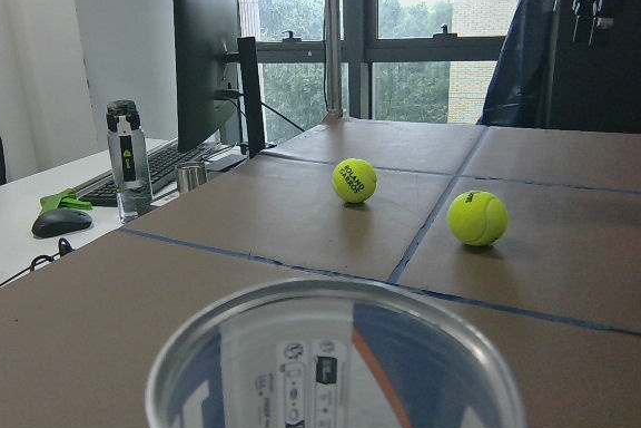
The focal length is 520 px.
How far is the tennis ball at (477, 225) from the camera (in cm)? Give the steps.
Real size ≈ 6.5 cm
Edges: (477, 191), (477, 245)
Size in the image = 245 − 191 = 54 px
Depth = focal length × real size ÷ size in the image = 520 × 6.5 ÷ 54 = 62.6 cm
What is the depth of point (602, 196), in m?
0.77
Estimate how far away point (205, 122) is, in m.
1.09
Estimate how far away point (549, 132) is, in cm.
114.6
